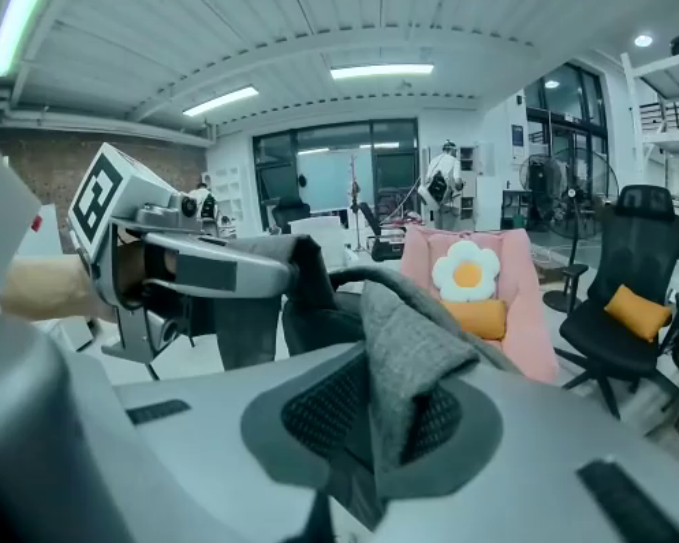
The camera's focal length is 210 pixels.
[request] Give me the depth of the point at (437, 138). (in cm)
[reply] Around 316.6 centimetres.
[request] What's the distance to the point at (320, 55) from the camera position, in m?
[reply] I'd say 1.780 metres.
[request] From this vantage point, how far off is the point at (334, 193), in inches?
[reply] 167.9 inches from the camera.
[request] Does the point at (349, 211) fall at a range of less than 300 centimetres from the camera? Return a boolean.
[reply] False
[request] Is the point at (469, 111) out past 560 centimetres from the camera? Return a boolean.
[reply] False
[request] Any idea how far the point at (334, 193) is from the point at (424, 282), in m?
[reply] 3.753 metres
